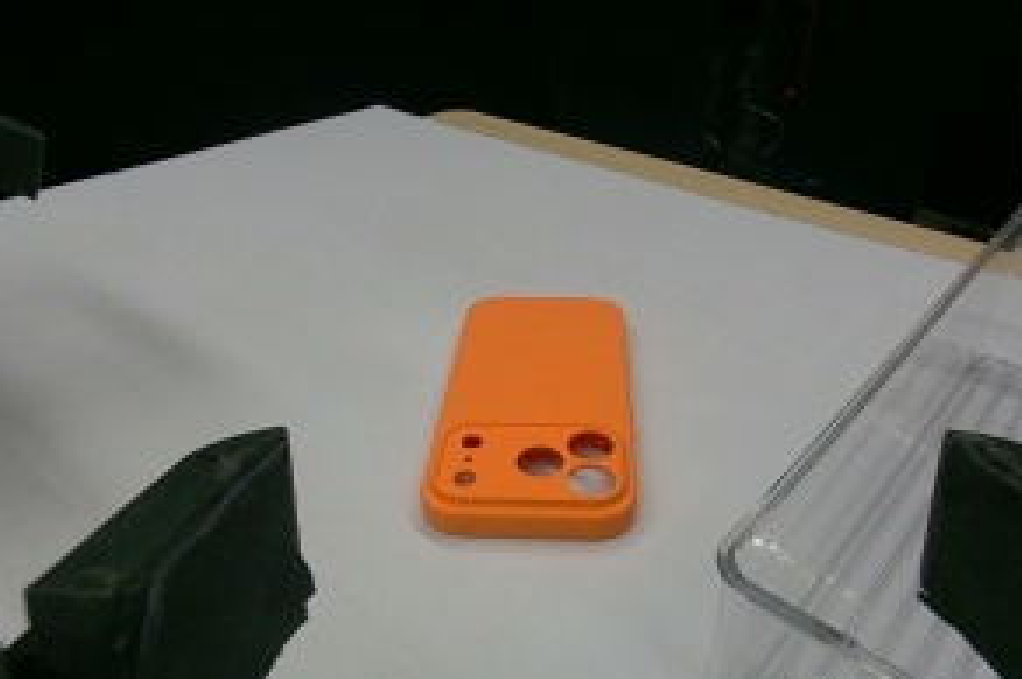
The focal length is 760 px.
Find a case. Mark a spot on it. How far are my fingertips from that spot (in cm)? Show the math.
Where the fingertips would meet: at (604, 463), depth: about 11.2 cm
Case: at (533, 421), depth: about 28.9 cm
Forward = object depth - fingertip depth = 28.9 - 11.2 = 17.7 cm
Right of the fingertips: about -1.3 cm
Down from the fingertips: about -0.5 cm
Distance = sqrt(forward^2 + right^2 + down^2) = sqrt(17.7^2 + (-1.3)^2 + (-0.5)^2) = 17.8 cm
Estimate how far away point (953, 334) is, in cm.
26.7
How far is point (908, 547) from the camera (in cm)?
25.1
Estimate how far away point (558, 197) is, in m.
0.51
